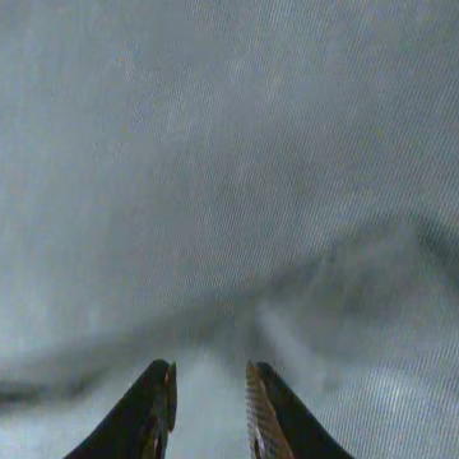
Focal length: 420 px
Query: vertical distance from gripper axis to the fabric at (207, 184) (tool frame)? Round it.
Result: up 0.03 metres
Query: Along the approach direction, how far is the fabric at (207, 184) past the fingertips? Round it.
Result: about 0.06 metres
